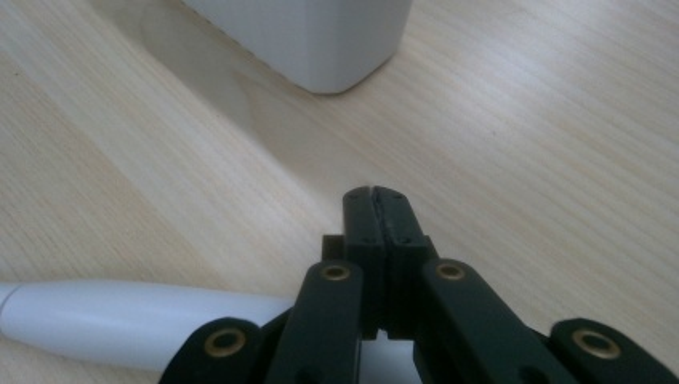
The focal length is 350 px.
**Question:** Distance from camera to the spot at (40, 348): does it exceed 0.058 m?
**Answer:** Yep.

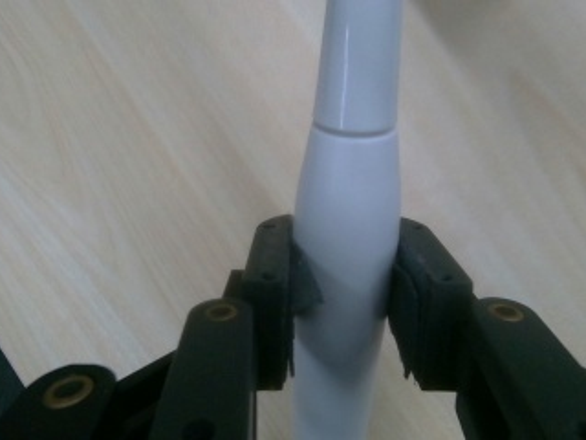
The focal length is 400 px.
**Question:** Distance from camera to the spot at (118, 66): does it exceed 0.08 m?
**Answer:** Yep.

